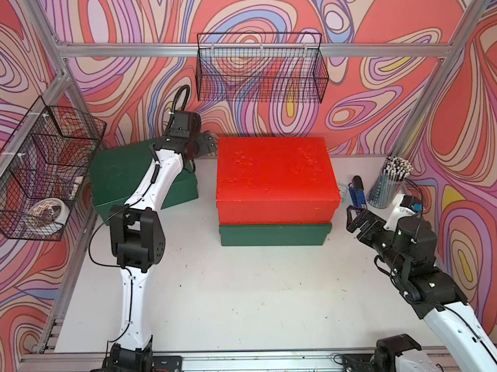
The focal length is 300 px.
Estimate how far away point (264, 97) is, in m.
1.08
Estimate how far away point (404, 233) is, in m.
0.56
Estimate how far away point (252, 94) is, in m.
1.07
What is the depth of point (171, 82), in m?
1.02
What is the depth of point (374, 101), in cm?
108.0
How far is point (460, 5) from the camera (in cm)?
83.5
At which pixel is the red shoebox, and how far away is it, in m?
(257, 182), 0.830 m
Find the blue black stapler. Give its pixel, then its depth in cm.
(356, 189), 107.6 cm
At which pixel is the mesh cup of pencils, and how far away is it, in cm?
(385, 190), 100.4 cm
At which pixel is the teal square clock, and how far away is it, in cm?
(344, 193), 107.9 cm
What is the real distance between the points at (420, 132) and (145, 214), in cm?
102.3
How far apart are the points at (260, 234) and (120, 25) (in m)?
0.75
